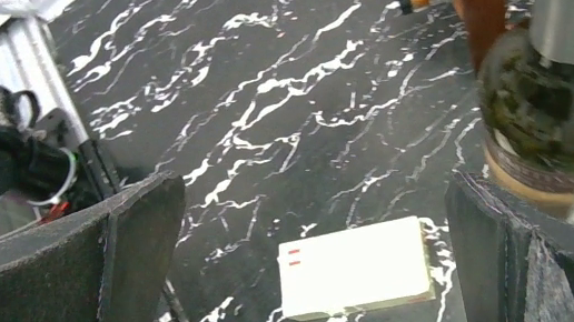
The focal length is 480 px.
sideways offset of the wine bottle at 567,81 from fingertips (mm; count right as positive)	93
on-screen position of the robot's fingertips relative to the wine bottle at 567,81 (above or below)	below
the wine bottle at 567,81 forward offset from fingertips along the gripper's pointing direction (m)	0.044
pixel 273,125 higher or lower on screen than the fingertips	higher
